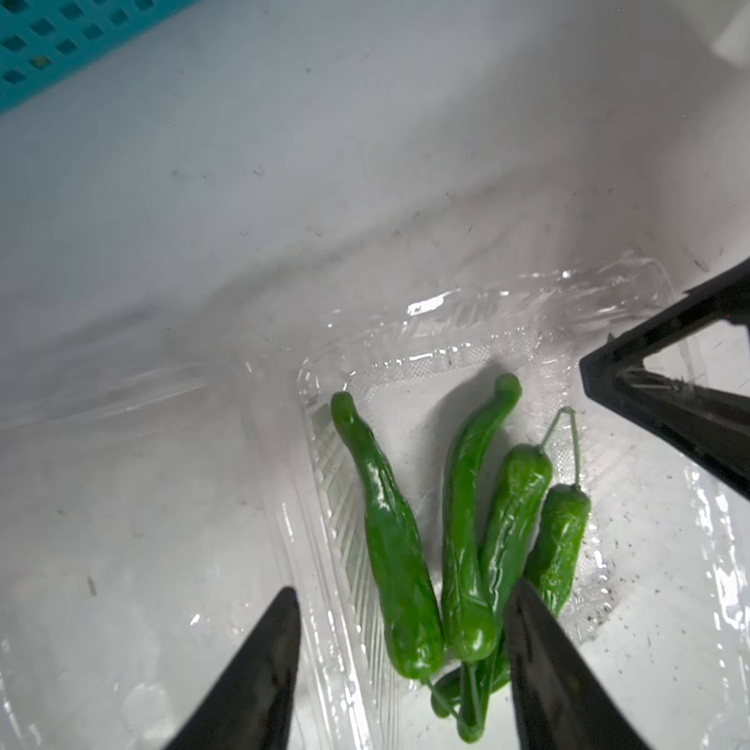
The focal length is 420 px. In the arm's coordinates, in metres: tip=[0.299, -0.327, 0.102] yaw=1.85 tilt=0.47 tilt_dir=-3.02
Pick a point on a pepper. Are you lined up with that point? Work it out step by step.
Pepper: pixel (393, 537)
Where the gripper would land: (384, 512)
Offset right in the image ≈ 0.003 m
Offset up in the image ≈ -0.007 m
Image right, in the arm's axes = (cos(yaw), sin(yaw)) = (cos(1.85), sin(1.85)) = (-0.276, 0.961)
Image up, in the arm's axes = (-sin(yaw), cos(yaw)) = (-0.961, -0.276)
Move = offset right * image right + offset up * image up = 0.003 * (-0.276, 0.961) + (-0.007) * (-0.961, -0.276) = (0.006, 0.005) m
Goal = tip + move = (0.299, -0.327) + (0.006, 0.005) = (0.305, -0.322) m
Distance to move = sqrt(0.006^2 + 0.005^2) = 0.008 m
Lined up (within 0.02 m)? 0.008 < 0.02, so yes
